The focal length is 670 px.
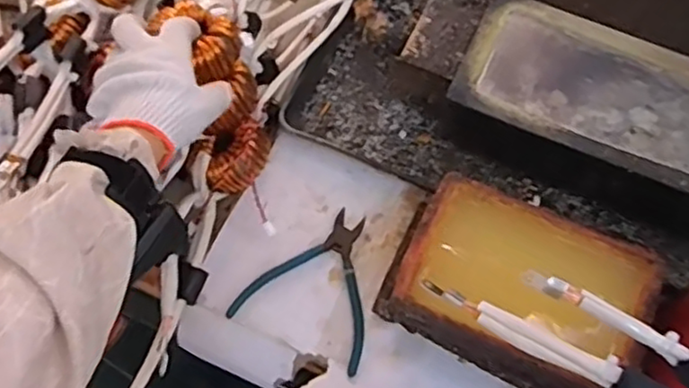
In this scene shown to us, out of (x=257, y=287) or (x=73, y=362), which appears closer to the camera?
(x=73, y=362)

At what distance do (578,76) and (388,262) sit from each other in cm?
24.3

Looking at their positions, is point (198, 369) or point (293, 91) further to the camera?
point (198, 369)

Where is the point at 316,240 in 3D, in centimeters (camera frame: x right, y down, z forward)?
(-2.5, 4.4, 62.1)

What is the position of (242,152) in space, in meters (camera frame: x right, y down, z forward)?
(-0.092, -0.037, 0.619)

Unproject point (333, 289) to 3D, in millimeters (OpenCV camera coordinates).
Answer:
(-9, 87, 599)

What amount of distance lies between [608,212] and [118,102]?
17.62 inches

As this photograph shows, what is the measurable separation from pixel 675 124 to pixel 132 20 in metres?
0.474

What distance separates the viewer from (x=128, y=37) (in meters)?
0.550

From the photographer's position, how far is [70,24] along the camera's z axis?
65.9cm

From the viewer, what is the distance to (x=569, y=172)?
610 mm

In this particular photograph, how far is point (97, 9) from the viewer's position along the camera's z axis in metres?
0.664

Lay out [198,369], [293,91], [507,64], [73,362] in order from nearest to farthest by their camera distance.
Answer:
[73,362] < [507,64] < [293,91] < [198,369]

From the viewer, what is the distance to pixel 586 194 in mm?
634

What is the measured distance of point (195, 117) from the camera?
513mm

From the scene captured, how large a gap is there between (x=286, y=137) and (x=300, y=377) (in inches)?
9.13

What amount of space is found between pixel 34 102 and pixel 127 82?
0.443 ft

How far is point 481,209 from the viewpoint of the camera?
0.572m

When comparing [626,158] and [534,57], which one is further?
[534,57]

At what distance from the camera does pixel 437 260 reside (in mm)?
554

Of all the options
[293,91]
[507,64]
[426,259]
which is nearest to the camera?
[426,259]

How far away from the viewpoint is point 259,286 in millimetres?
596

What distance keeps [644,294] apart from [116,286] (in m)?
0.406
